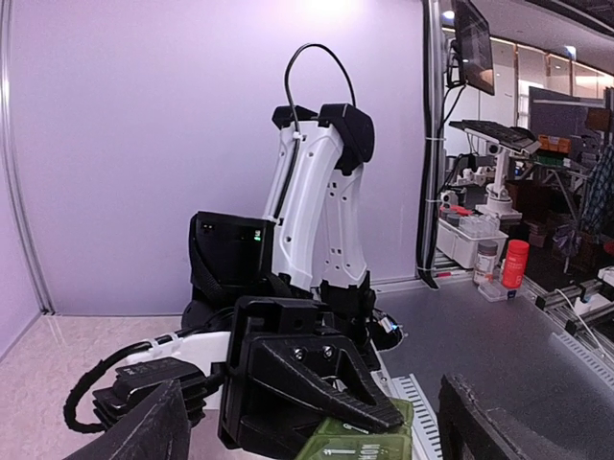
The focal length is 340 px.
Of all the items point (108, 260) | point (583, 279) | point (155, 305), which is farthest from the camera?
point (583, 279)

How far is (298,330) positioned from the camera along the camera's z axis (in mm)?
190

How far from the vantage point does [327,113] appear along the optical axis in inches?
13.82

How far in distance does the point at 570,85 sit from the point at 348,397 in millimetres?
5568

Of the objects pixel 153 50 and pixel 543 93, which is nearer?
pixel 153 50

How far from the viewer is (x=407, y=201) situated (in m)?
0.782

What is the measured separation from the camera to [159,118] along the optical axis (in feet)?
2.109

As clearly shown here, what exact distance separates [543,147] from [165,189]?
4.068 meters

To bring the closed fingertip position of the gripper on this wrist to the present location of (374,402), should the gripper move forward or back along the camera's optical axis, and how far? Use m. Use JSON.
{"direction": "forward", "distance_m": 0.048}

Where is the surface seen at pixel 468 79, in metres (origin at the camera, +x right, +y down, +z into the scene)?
(0.323, -0.305, 0.583)

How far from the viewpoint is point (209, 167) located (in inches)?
27.31

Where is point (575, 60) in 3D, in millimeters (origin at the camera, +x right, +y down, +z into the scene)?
(3951, -2511, 3460)

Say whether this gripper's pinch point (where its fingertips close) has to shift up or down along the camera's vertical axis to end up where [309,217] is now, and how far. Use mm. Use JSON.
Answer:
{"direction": "up", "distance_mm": 64}

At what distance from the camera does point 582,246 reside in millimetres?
2385

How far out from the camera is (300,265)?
317 millimetres

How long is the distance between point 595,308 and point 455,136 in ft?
1.861

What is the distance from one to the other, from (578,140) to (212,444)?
13.855 ft

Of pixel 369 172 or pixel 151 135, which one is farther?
pixel 369 172

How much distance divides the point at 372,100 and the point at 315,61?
0.150 m

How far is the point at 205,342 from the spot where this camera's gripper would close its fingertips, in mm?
103

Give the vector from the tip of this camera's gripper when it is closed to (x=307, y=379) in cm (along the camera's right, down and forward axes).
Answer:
(-0.1, 1.8, 5.2)

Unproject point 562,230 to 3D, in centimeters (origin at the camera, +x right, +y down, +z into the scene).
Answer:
(246.5, 0.0, 264.1)

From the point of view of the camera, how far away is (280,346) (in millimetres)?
164

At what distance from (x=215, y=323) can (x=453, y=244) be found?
822mm

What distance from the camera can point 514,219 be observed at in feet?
3.857

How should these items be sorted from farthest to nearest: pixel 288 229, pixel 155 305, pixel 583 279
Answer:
1. pixel 583 279
2. pixel 155 305
3. pixel 288 229

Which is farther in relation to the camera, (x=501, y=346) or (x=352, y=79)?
(x=352, y=79)
